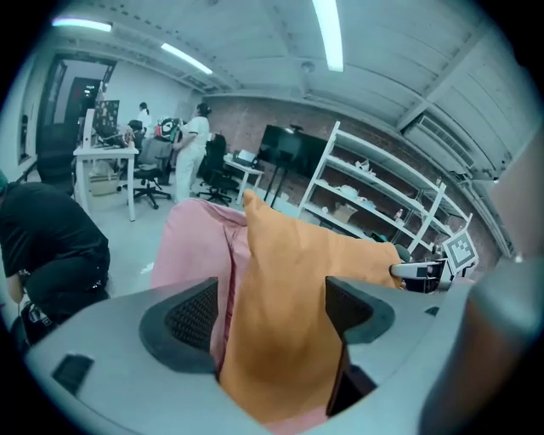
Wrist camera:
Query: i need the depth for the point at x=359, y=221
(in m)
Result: 2.23 m
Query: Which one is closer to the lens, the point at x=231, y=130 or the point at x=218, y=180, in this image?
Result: the point at x=218, y=180
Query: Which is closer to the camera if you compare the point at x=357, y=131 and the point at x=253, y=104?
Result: the point at x=357, y=131
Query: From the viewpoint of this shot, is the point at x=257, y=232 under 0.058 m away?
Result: no
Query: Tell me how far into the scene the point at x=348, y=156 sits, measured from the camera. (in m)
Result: 2.09 m
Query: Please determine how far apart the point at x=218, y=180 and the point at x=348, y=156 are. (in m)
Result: 2.36 m
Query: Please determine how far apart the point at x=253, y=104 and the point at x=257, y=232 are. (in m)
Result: 3.77 m
